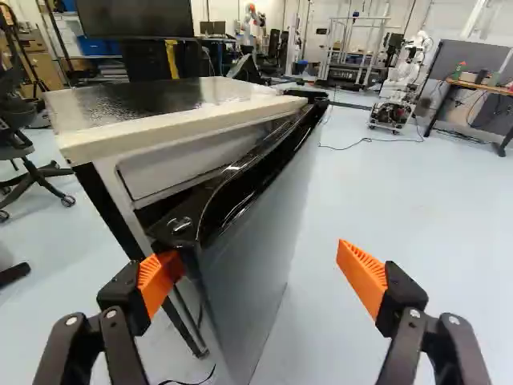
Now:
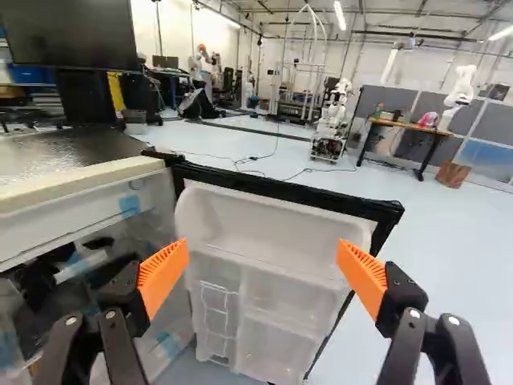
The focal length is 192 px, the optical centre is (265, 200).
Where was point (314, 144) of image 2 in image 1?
[374, 111]
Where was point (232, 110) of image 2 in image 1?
[276, 77]
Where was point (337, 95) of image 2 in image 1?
[413, 50]
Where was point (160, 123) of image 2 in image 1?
hidden
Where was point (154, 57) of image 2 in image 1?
[201, 23]
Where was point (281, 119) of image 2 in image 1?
[331, 85]
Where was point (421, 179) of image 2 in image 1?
[502, 154]
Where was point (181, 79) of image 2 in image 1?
[227, 46]
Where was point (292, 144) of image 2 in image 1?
[346, 112]
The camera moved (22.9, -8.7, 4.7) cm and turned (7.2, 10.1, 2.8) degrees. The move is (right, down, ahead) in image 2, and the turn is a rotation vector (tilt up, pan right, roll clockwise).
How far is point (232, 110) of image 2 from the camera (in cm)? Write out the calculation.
Match in image 1: (276, 77)
Lens distortion: small
Without the rotation = (276, 77) rotated by (-7.2, -10.1, -2.8) degrees = (237, 108)
Shift in x = 237 − 232 = 5 px, too small to triangulate
Depth by eye ≈ 750.9 cm
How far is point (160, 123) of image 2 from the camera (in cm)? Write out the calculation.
Match in image 1: hidden, so can't triangulate
Depth by eye ≈ 416.0 cm
